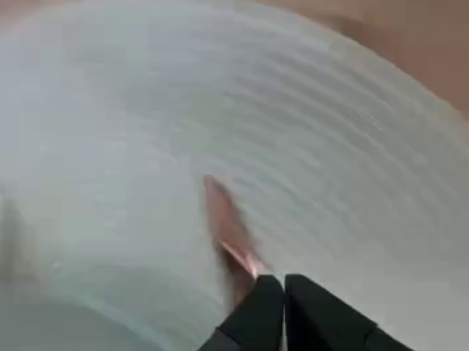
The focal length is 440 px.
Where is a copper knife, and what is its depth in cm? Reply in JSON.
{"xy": [227, 230], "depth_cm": 16.8}
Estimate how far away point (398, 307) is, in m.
0.151
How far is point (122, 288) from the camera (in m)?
0.190
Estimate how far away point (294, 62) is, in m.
0.148
